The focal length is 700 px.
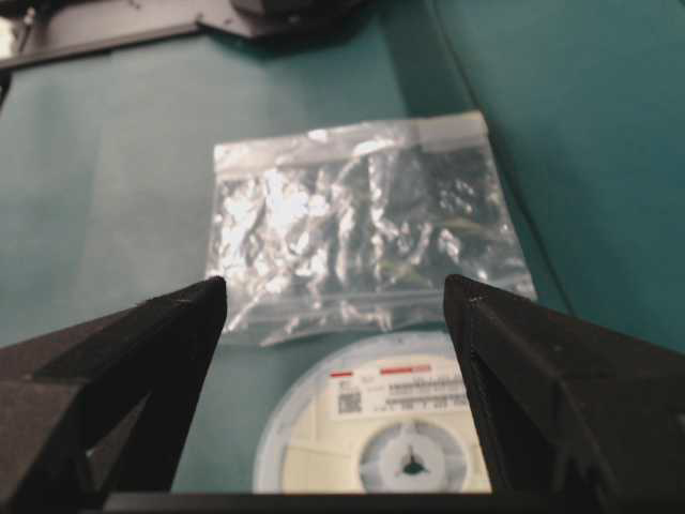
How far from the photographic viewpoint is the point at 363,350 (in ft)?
1.414

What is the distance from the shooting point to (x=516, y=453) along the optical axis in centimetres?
11.8

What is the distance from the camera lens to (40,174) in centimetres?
60.2

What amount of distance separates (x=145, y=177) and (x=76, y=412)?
0.511 m

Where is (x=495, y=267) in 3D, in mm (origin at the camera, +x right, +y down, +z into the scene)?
(103, 0, 458)

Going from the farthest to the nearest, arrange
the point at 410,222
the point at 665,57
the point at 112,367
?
1. the point at 665,57
2. the point at 410,222
3. the point at 112,367

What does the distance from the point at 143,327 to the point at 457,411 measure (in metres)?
0.305

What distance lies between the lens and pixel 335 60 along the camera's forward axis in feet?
2.109

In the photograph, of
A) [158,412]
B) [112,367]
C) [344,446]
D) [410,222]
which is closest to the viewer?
[112,367]

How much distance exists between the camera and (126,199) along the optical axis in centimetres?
56.2

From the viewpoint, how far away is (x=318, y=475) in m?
0.381

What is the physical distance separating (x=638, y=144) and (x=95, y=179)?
0.432 m

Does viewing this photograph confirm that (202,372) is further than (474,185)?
No

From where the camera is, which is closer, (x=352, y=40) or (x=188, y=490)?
(x=188, y=490)

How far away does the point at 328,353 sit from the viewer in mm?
437

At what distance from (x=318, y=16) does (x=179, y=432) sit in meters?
0.605

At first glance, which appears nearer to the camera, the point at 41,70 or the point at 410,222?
the point at 410,222

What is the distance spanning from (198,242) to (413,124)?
7.71 inches

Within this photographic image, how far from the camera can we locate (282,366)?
437 mm

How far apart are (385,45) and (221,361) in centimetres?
35.3

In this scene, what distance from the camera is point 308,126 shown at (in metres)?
0.585

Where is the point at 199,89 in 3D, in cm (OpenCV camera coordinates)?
(-12.8, -16.4, 64.6)

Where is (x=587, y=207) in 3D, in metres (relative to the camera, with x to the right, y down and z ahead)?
(0.173, -0.041, 0.482)
